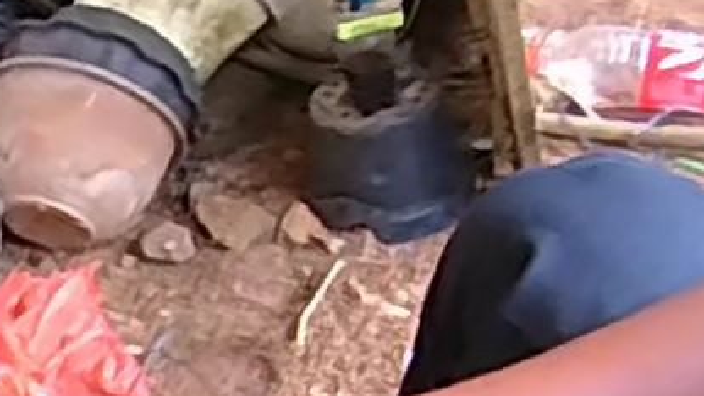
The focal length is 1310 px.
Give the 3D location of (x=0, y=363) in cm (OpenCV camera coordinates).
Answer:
(-30.7, 14.5, 112.5)

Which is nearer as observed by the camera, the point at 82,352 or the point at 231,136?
the point at 82,352

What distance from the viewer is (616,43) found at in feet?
4.87

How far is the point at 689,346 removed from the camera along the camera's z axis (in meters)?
0.40

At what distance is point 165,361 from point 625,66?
615 mm

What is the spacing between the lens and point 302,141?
151.0cm

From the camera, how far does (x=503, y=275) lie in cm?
48.0

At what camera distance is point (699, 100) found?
4.724 ft

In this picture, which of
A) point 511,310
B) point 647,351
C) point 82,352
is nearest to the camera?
point 647,351

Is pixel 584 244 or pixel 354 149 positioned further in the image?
pixel 354 149

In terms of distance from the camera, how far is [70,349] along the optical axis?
3.866 ft

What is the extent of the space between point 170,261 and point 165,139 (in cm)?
12.3

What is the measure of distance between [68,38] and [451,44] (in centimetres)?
48.4

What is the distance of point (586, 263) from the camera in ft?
1.56

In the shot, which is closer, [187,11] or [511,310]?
[511,310]

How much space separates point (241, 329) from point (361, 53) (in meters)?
0.29

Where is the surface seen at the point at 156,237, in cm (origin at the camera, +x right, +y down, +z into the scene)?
(-19.6, 4.0, 130.7)

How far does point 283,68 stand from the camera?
1.55m

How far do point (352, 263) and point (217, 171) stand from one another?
0.28 meters

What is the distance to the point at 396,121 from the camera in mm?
1281

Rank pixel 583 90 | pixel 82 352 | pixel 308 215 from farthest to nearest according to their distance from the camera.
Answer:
pixel 583 90 > pixel 308 215 > pixel 82 352

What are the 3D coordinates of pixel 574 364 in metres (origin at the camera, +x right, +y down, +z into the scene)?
(0.066, 0.050, 0.403)

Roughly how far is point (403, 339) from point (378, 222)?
0.15m
